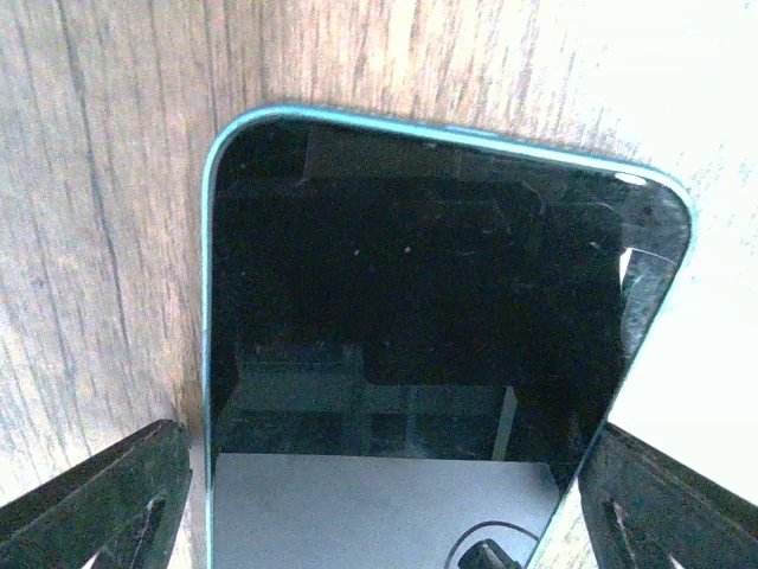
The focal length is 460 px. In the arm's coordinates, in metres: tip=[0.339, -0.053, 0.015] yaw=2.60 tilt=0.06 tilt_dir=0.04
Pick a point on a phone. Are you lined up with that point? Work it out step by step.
Phone: at (432, 299)
Spot straight below the gripper: (384, 450)
Gap right in the image ≈ 0.008 m
Gap up in the image ≈ 0.036 m
Image right, in the arm's axes = (cos(yaw), sin(yaw)) = (cos(2.60), sin(2.60)) = (-0.857, 0.516)
Image up, in the arm's axes = (-sin(yaw), cos(yaw)) = (-0.516, -0.857)
Move = gap right × image right + gap up × image up = 0.008 × (-0.857, 0.516) + 0.036 × (-0.516, -0.857) = (-0.025, -0.027) m
Target = tip + move = (0.339, -0.053) + (-0.025, -0.027) = (0.314, -0.080) m
Distance to move = √((-0.025)² + (-0.027)²) = 0.037 m
Lined up (within 0.02 m)? 0.037 ≥ 0.02, so no
